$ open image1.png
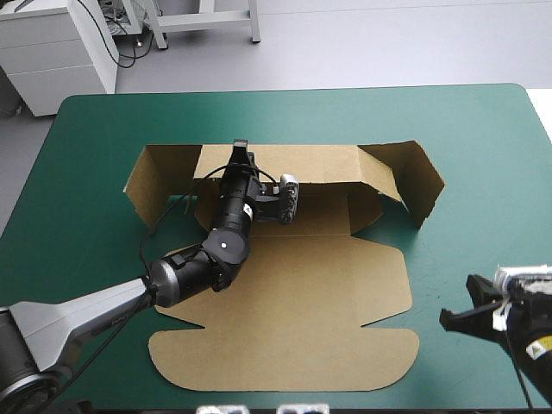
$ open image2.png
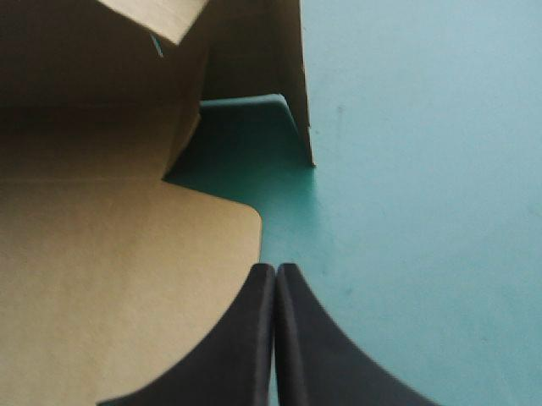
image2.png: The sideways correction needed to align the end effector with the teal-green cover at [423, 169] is 13 centimetres to the right.
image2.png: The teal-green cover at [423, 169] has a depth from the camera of 36 centimetres.
